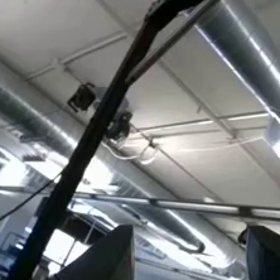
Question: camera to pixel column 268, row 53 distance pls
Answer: Looks like 174 centimetres.

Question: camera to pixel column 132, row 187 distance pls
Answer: Looks like 372 centimetres.

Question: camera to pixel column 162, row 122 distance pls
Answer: Looks like 310 centimetres.

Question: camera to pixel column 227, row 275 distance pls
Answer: Looks like 410 centimetres.

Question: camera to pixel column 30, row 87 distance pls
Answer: Looks like 356 centimetres.

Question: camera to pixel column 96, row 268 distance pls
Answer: Looks like 8 centimetres.

